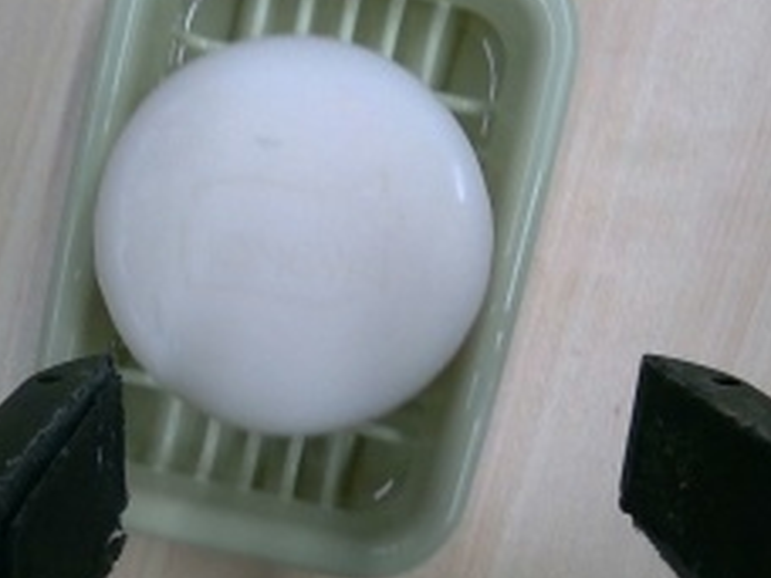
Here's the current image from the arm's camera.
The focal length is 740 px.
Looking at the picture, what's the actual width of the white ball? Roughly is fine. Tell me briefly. The white ball: about 7 cm.
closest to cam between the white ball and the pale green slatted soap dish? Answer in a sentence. The closer one is the white ball.
